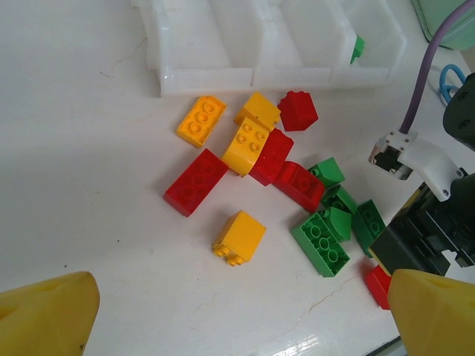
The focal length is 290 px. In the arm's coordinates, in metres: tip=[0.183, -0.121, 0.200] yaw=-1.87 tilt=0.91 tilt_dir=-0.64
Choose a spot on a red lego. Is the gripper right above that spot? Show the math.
Red lego: pixel (191, 187)
Spot straight below the gripper: (157, 293)
Gap right in the picture ~ 0.020 m
Gap up in the picture ~ 0.094 m
Picture right, in the arm's axes = (cos(yaw), sin(yaw)) = (cos(-1.87), sin(-1.87)) = (-0.295, -0.956)
Picture up, in the arm's axes = (-sin(yaw), cos(yaw)) = (0.956, -0.295)
Move = gap right * picture right + gap up * picture up = 0.020 * (-0.295, -0.956) + 0.094 * (0.956, -0.295) = (0.084, -0.047) m
Target = tip + move = (0.183, -0.121) + (0.084, -0.047) = (0.267, -0.168) m
Distance to move = sqrt(0.084**2 + (-0.047)**2) = 0.096 m
Lined up (within 0.02 m)? 0.096 >= 0.02, so no
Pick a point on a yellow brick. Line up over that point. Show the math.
Yellow brick: pixel (243, 152)
Spot straight below the gripper: (157, 293)
Gap right in the picture ~ 0.066 m
Gap up in the picture ~ 0.131 m
Picture right, in the arm's axes = (cos(yaw), sin(yaw)) = (cos(-1.87), sin(-1.87)) = (-0.295, -0.956)
Picture up, in the arm's axes = (-sin(yaw), cos(yaw)) = (0.956, -0.295)
Move = gap right * picture right + gap up * picture up = 0.066 * (-0.295, -0.956) + 0.131 * (0.956, -0.295) = (0.106, -0.102) m
Target = tip + move = (0.183, -0.121) + (0.106, -0.102) = (0.289, -0.223) m
Distance to move = sqrt(0.106**2 + (-0.102)**2) = 0.147 m
Lined up before the move (within 0.02 m)? 0.147 >= 0.02, so no
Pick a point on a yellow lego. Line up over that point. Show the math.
Yellow lego: pixel (240, 237)
Spot straight below the gripper: (157, 293)
Gap right in the picture ~ 0.066 m
Gap up in the picture ~ 0.048 m
Picture right, in the arm's axes = (cos(yaw), sin(yaw)) = (cos(-1.87), sin(-1.87)) = (-0.295, -0.956)
Picture up, in the arm's axes = (-sin(yaw), cos(yaw)) = (0.956, -0.295)
Move = gap right * picture right + gap up * picture up = 0.066 * (-0.295, -0.956) + 0.048 * (0.956, -0.295) = (0.026, -0.077) m
Target = tip + move = (0.183, -0.121) + (0.026, -0.077) = (0.209, -0.198) m
Distance to move = sqrt(0.026**2 + (-0.077)**2) = 0.081 m
Lined up before the move (within 0.02 m)? 0.081 >= 0.02, so no
